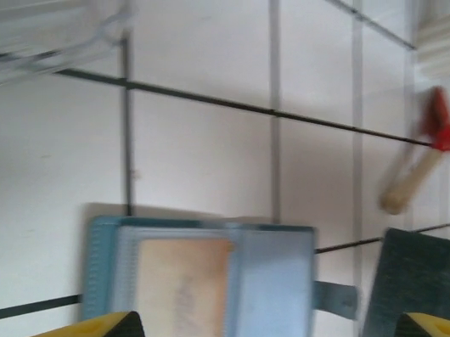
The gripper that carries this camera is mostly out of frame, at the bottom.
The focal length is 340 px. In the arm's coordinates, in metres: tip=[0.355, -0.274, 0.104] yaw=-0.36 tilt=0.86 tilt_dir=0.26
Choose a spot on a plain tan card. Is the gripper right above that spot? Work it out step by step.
Plain tan card: pixel (181, 310)
Spot straight below the gripper: (144, 278)
Error right in the image ≈ 0.020 m
Error up in the image ≈ -0.019 m
Image right, in the arm's axes = (cos(yaw), sin(yaw)) = (cos(-0.36), sin(-0.36)) = (0.936, -0.352)
Image up, in the arm's axes = (-sin(yaw), cos(yaw)) = (0.352, 0.936)
Move = error right × image right + error up × image up = 0.020 × (0.936, -0.352) + (-0.019) × (0.352, 0.936) = (0.012, -0.025) m
New position = tip + move = (0.355, -0.274) + (0.012, -0.025) = (0.367, -0.299) m
Length of the move = √(0.012² + (-0.025)²) = 0.028 m
Lined up (within 0.02 m)? 0.028 ≥ 0.02, so no
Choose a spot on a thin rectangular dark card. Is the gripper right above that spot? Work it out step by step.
Thin rectangular dark card: pixel (423, 293)
Spot straight below the gripper: (144, 278)
Error right in the image ≈ 0.086 m
Error up in the image ≈ -0.005 m
Image right, in the arm's axes = (cos(yaw), sin(yaw)) = (cos(-0.36), sin(-0.36)) = (0.936, -0.352)
Image up, in the arm's axes = (-sin(yaw), cos(yaw)) = (0.352, 0.936)
Move = error right × image right + error up × image up = 0.086 × (0.936, -0.352) + (-0.005) × (0.352, 0.936) = (0.079, -0.035) m
New position = tip + move = (0.355, -0.274) + (0.079, -0.035) = (0.434, -0.309) m
Length of the move = √(0.079² + (-0.035)²) = 0.086 m
Lined up (within 0.02 m)? 0.086 ≥ 0.02, so no
